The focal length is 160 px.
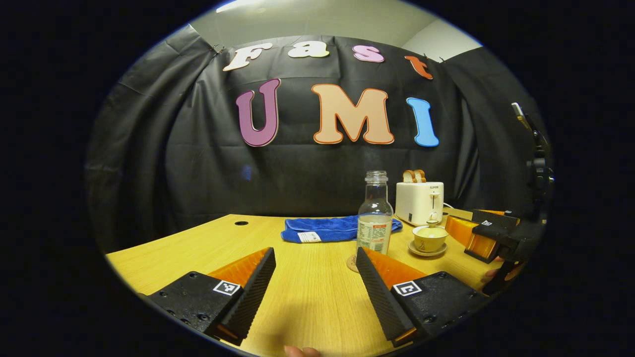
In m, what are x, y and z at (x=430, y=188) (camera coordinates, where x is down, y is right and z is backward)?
(0.030, 0.373, -0.426)

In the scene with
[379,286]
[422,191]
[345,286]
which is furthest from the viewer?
[422,191]

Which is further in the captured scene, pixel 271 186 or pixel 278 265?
pixel 271 186

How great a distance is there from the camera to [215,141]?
0.615m

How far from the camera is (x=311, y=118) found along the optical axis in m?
0.611

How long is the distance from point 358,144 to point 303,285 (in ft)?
1.941

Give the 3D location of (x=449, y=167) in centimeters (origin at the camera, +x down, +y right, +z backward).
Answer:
(-7.4, 70.4, -62.7)

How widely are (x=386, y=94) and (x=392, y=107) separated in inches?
3.16

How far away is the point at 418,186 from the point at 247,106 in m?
0.793

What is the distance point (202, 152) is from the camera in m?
0.611

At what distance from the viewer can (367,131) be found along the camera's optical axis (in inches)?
24.03

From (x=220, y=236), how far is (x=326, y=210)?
0.441 meters

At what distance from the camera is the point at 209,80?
59.7 cm

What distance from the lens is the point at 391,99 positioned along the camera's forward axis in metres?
0.600

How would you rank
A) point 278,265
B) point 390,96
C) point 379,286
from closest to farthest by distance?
point 379,286
point 278,265
point 390,96

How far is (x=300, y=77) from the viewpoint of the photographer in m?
0.597

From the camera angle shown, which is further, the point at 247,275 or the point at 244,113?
the point at 244,113

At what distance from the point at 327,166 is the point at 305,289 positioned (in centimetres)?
51.5

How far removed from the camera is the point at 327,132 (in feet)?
1.999

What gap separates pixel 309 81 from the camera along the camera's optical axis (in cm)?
59.7

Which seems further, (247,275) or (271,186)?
(271,186)

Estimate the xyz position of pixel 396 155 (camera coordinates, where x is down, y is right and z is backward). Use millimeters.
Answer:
(-118, 341, -618)

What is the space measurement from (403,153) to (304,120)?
457 mm
